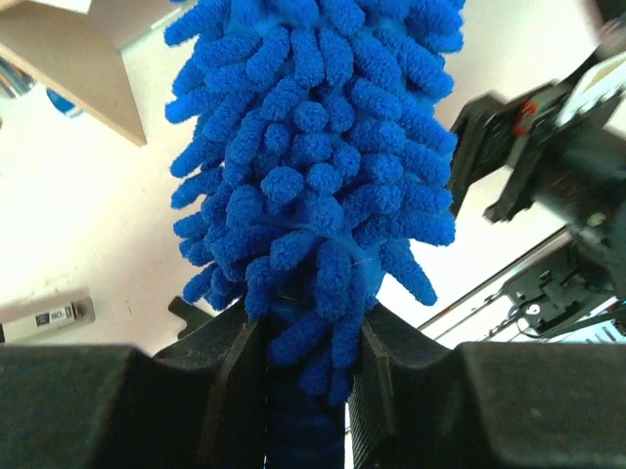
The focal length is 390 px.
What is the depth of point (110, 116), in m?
0.446
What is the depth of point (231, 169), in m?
0.106
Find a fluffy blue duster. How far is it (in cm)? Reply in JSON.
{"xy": [316, 160], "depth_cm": 10.0}
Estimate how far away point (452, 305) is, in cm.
43.3
